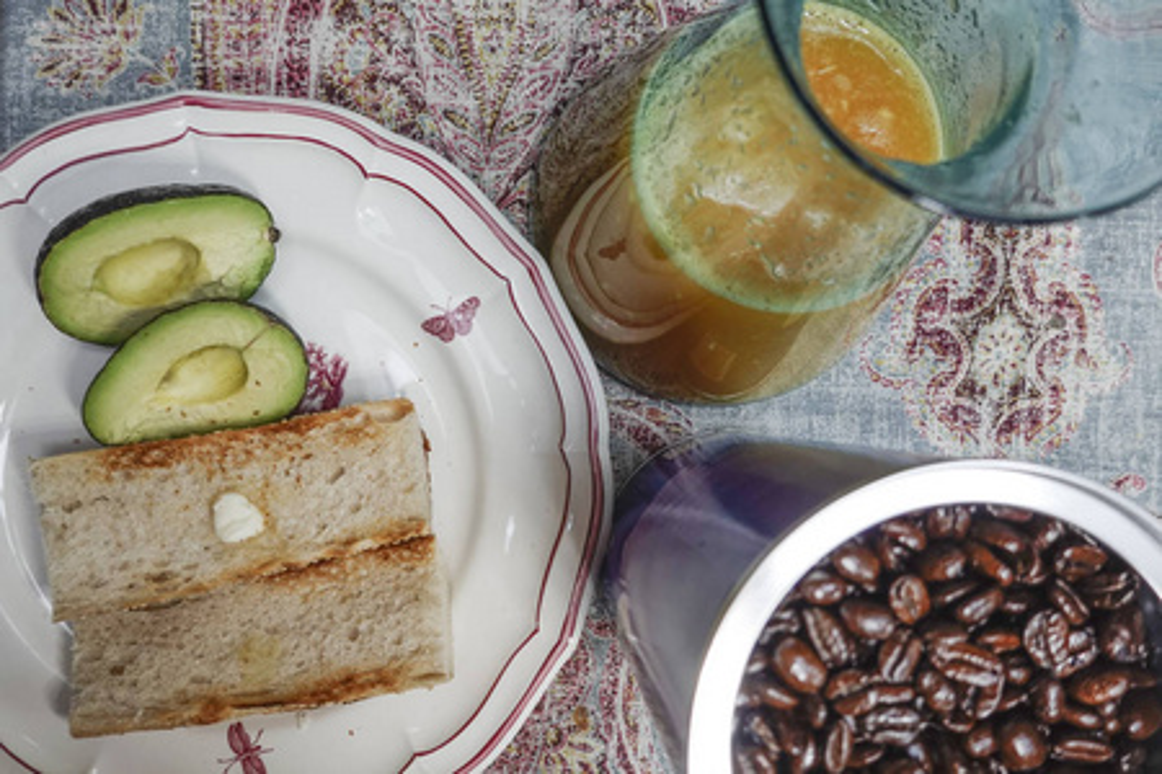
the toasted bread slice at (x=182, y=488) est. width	0.05 m
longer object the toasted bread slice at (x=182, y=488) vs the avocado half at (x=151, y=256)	the toasted bread slice
